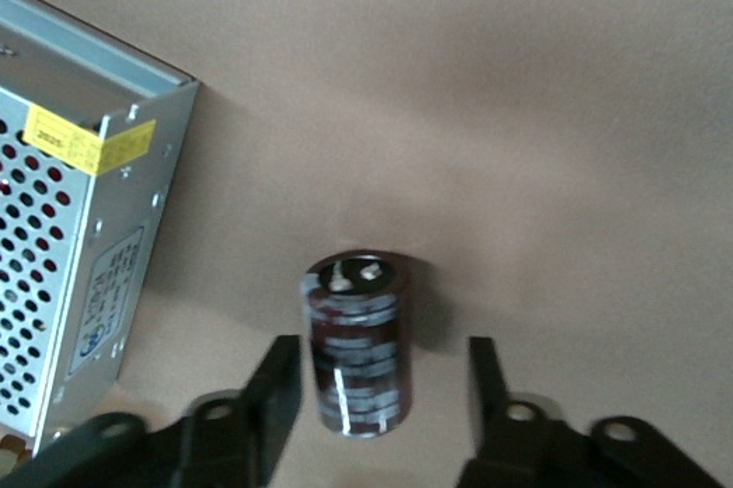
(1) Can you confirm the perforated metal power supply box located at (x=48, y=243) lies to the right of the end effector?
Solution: No.
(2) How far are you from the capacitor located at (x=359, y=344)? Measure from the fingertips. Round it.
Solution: About 3 centimetres.
